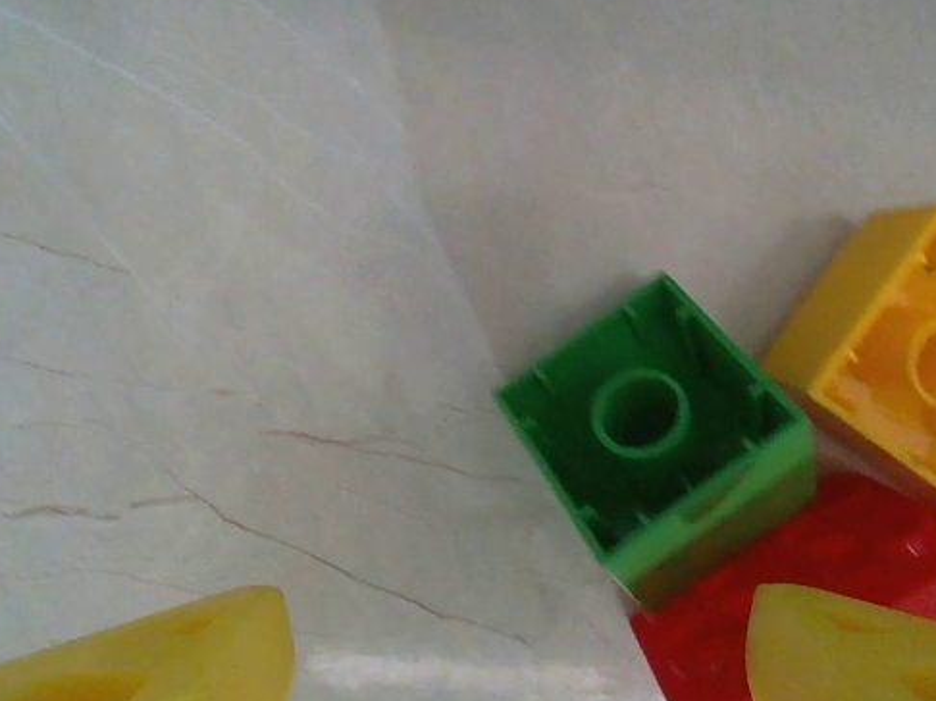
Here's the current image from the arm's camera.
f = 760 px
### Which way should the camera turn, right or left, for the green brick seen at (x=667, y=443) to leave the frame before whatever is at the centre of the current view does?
left

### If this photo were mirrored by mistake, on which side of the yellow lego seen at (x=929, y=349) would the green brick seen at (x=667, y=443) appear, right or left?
right

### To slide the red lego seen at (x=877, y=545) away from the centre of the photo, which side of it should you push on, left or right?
left

